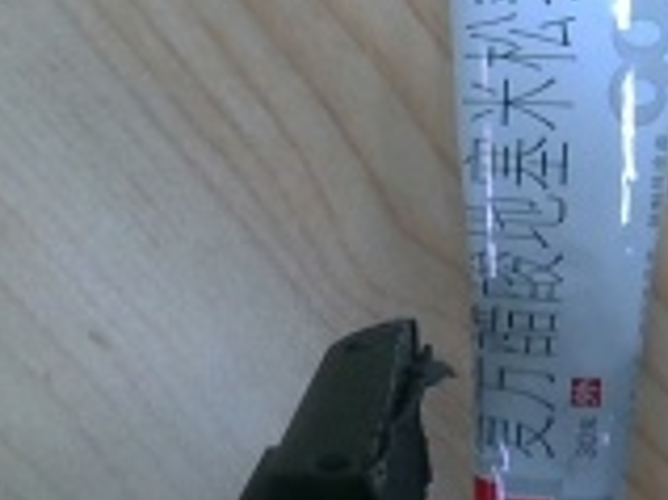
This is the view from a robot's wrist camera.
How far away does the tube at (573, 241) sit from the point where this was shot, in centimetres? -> Roughly 9 cm.
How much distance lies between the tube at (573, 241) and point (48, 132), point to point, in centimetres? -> Roughly 7 cm.
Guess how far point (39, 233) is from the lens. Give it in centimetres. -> Roughly 13 cm.
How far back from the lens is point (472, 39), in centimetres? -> Roughly 9 cm.
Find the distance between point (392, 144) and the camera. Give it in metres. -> Roughly 0.12 m.
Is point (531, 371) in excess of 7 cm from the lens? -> Yep.
